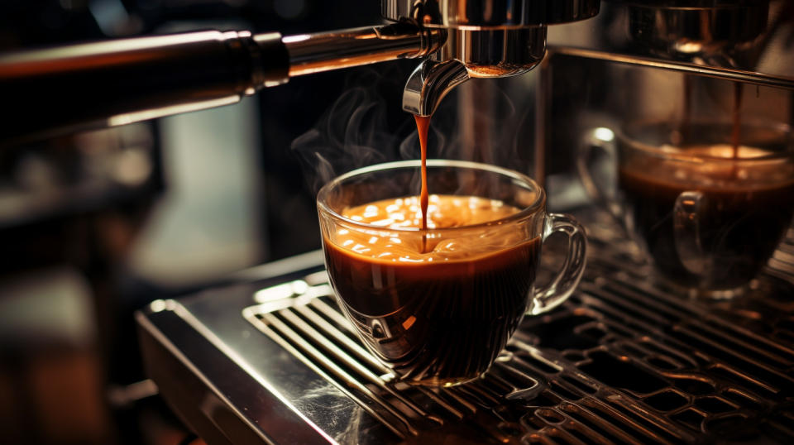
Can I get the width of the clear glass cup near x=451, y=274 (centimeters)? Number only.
9.0
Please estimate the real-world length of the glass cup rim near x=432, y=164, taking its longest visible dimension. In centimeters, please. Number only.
8.5
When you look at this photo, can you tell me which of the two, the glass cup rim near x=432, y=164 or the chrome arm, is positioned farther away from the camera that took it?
glass cup rim
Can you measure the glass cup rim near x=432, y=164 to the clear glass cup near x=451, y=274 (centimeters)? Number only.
7.5
